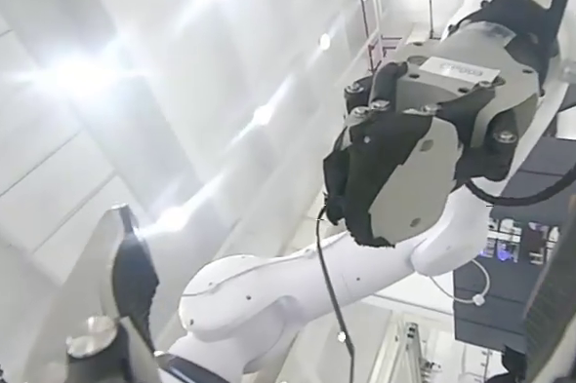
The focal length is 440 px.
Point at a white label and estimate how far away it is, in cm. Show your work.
Location: (434, 65)
Endpoints: (424, 63), (495, 79)
Apparent span = √((495 - 424)² + (79 - 63)²) = 73 px
Physical span ≈ 3.5 cm
Depth = focal length × physical span / apparent span = 440 × 3.5 / 73 = 21.1 cm
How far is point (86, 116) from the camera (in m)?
5.25
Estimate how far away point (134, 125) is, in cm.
565.4
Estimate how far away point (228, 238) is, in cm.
683.1
